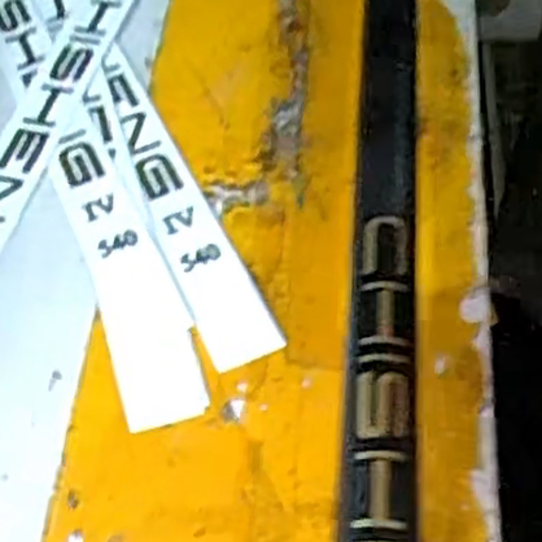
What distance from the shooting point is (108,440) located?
0.23 metres

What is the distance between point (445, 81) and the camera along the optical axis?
29.1 cm

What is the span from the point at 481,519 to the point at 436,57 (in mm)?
161

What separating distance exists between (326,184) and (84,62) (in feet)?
0.32

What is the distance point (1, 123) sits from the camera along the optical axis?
294 millimetres

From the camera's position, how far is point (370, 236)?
0.707 feet

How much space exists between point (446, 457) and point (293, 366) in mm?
48

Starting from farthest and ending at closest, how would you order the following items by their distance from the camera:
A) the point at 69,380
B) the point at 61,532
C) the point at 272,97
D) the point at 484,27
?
the point at 484,27, the point at 272,97, the point at 69,380, the point at 61,532

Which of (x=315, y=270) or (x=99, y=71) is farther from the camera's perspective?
(x=99, y=71)

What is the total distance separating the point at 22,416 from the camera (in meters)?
0.23

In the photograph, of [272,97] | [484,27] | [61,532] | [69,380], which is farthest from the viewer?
[484,27]

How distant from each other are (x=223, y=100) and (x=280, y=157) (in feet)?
0.10

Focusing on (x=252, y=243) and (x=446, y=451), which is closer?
(x=446, y=451)

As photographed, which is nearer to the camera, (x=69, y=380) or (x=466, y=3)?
(x=69, y=380)

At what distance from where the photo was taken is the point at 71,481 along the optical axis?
0.22 meters

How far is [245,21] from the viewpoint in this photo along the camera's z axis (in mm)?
314

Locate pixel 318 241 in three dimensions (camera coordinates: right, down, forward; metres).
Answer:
(0.014, -0.008, 0.257)

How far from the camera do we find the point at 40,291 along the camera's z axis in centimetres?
25.6

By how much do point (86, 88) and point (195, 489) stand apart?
0.490ft

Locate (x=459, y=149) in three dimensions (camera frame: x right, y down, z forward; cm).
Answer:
(6.0, -3.8, 27.5)

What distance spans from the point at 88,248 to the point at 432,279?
0.335 feet

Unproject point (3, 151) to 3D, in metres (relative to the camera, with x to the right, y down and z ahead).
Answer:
(-0.085, -0.038, 0.288)

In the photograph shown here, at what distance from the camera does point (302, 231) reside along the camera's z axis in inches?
10.27
